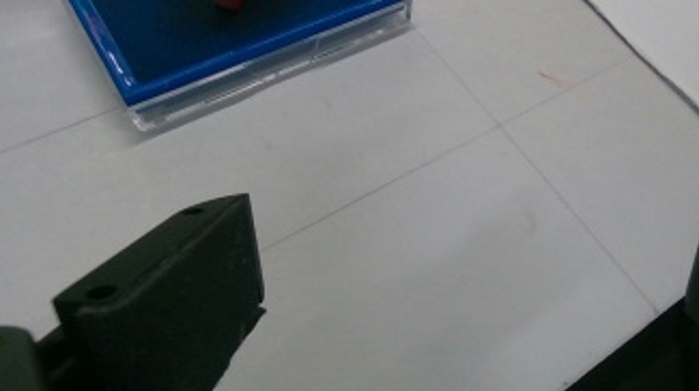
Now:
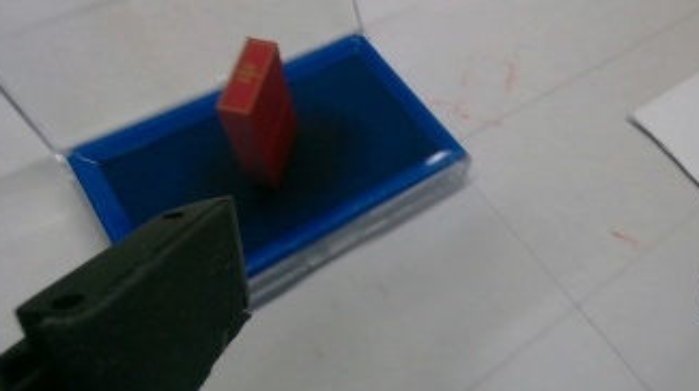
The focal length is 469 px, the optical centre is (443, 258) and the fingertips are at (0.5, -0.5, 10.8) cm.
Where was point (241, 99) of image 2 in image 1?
out of view
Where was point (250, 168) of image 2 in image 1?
out of view
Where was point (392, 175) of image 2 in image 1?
[340, 7]
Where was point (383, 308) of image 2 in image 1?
[327, 117]
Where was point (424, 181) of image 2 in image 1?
[370, 14]
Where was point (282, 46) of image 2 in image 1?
out of view
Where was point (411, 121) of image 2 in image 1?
out of view
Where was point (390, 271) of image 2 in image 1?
[335, 91]
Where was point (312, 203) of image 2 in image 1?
[268, 24]
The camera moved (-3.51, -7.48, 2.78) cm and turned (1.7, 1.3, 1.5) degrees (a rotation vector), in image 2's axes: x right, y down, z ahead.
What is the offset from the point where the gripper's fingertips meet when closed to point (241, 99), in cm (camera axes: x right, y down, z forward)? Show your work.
In image 1: out of view, so can't triangulate
Depth ≈ 14.6 cm
Right of the camera = (x - centre x) × depth / focal length = (241 - 443) × 14.6 / 469 = -6.3 cm
Down from the camera = (y - centre y) × depth / focal length = (99 - 258) × 14.6 / 469 = -4.9 cm
From the fingertips = (right, down, depth) - fingertips = (-6.3, -4.9, 14.6) - (0.5, -0.5, 10.8) = (-6.8, -4.4, 3.8) cm
Between the fingers? no
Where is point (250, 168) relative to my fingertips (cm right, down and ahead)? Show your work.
In image 1: out of view, so can't triangulate
Depth ≈ 17.1 cm
Right of the camera = (x - centre x) × depth / focal length = (250 - 443) × 17.1 / 469 = -7.0 cm
Down from the camera = (y - centre y) × depth / focal length = (168 - 258) × 17.1 / 469 = -3.3 cm
From the fingertips = (right, down, depth) - fingertips = (-7.0, -3.3, 17.1) - (0.5, -0.5, 10.8) = (-7.5, -2.8, 6.3) cm
Between the fingers? no
